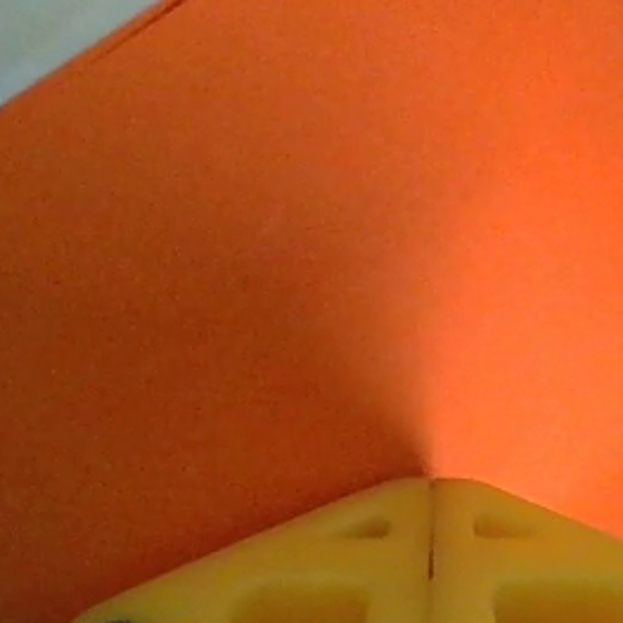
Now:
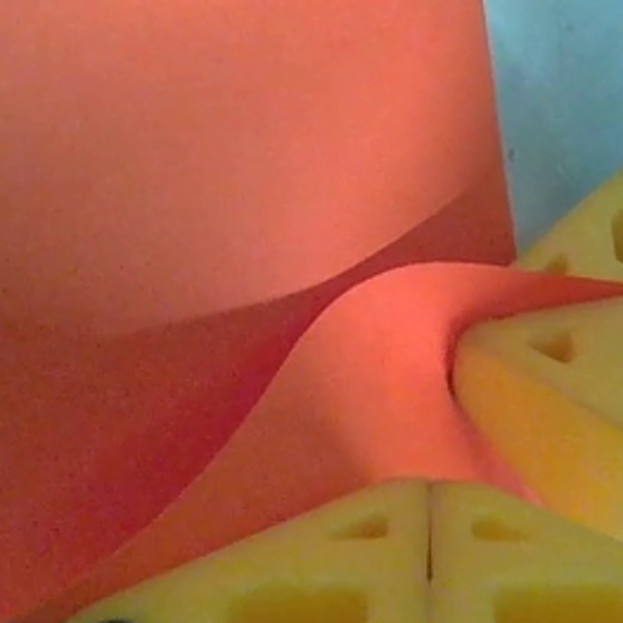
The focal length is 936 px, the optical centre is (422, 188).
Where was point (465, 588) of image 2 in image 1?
on the gripper
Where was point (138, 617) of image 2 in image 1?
on the gripper
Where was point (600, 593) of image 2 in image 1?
on the gripper
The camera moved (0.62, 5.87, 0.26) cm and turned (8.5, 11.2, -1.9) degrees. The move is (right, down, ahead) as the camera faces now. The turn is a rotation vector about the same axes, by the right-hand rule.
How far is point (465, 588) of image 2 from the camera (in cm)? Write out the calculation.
In image 1: it moves with the camera, so can't triangulate
Depth by eye ≈ 7.0 cm
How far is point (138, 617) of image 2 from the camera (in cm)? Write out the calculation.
In image 1: it moves with the camera, so can't triangulate
Depth by eye ≈ 6.6 cm
